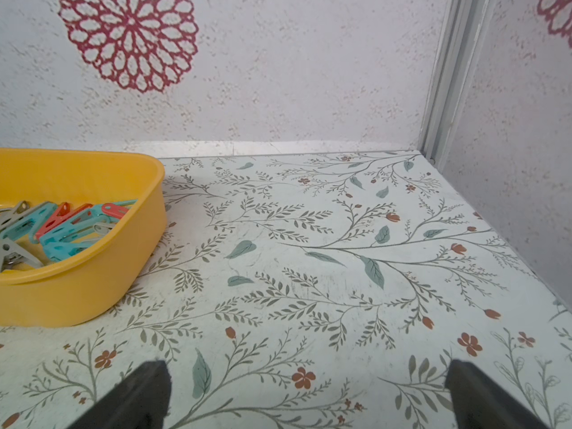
<question>Please give distance of the surface at x=537, y=91 from the small plastic clothespins at x=58, y=229.</question>
<answer>533 mm</answer>
<question>Which lies at a shorter distance from the camera: the shallow yellow plastic storage box at x=19, y=300 or the surface at x=251, y=221?</question>
<answer>the shallow yellow plastic storage box at x=19, y=300</answer>
<question>Camera distance of the small plastic clothespins at x=58, y=229?</question>
<answer>317 mm</answer>
<question>Of the two, the surface at x=268, y=183 and the surface at x=334, y=304, which is closest to the camera?</question>
<answer>the surface at x=334, y=304</answer>
